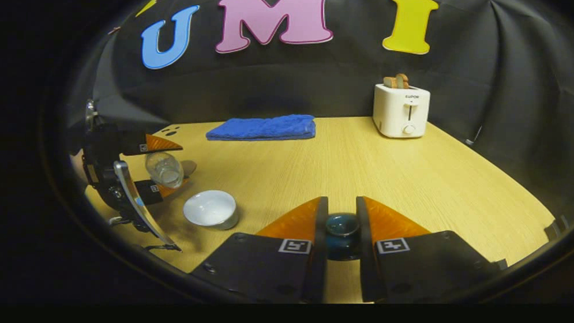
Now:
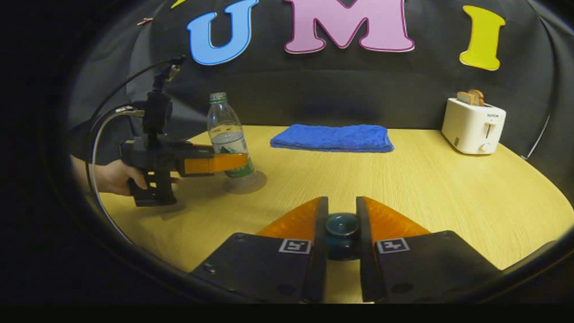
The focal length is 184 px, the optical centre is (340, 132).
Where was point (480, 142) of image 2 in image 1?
[402, 124]
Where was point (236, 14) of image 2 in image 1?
[180, 21]
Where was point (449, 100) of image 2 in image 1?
[376, 86]
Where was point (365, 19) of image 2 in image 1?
[286, 15]
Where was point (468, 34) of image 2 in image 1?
[392, 20]
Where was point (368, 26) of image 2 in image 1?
[288, 21]
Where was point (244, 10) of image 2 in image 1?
[187, 16]
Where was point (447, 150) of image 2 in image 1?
[372, 134]
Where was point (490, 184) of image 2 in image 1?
[411, 164]
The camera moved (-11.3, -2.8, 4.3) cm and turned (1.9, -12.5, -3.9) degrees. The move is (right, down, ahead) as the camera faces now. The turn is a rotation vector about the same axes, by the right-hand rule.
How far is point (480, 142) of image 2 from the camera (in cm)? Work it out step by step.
Match in image 1: (402, 124)
Lens distortion: too large to triangulate
Estimated depth ≈ 43.6 cm
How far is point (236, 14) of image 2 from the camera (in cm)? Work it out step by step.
Match in image 1: (180, 21)
Lens distortion: too large to triangulate
Estimated depth ≈ 43.7 cm
